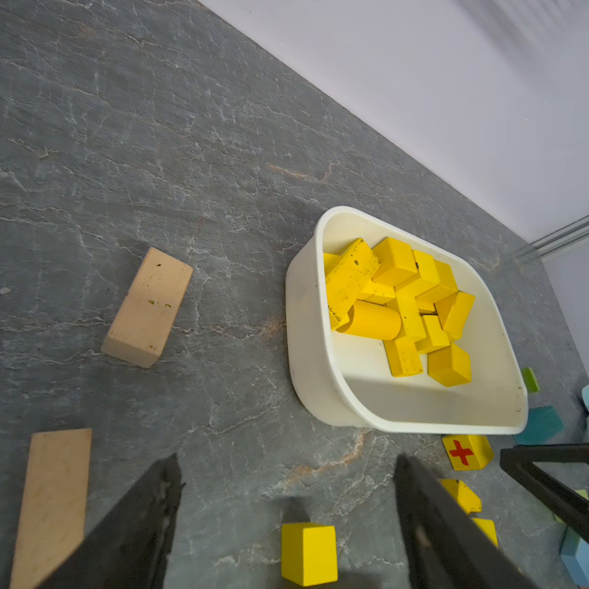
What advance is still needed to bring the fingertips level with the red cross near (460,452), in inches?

6.0 in.

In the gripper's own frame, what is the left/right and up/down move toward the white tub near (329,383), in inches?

Right: 1.2 in; down: 2.1 in.

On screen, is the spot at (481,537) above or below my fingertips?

Below.

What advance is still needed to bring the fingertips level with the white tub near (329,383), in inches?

3.8 in.

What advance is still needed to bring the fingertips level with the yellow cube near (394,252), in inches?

8.4 in.

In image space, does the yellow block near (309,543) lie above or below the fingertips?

Below.

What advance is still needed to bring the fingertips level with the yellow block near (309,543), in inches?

1.8 in.

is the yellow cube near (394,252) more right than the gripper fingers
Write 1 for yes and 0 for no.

1

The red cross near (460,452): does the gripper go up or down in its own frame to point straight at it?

Down.

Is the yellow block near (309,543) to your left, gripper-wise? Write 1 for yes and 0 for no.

0

